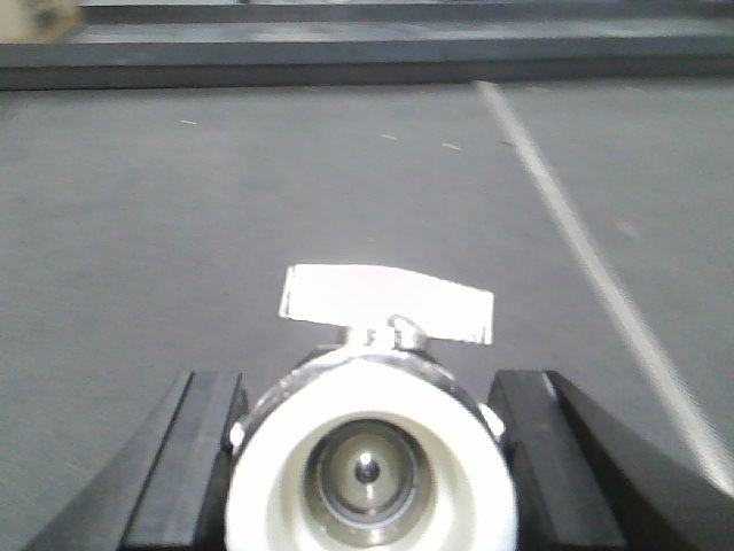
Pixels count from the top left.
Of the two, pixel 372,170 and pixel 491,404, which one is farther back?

Pixel 372,170

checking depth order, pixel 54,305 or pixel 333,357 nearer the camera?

Pixel 333,357

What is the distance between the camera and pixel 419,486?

Roughly 4.0 inches

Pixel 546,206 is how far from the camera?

Roughly 30.1 inches

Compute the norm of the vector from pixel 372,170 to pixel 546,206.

Roughly 9.7 inches

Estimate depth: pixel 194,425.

Roughly 3.7 inches

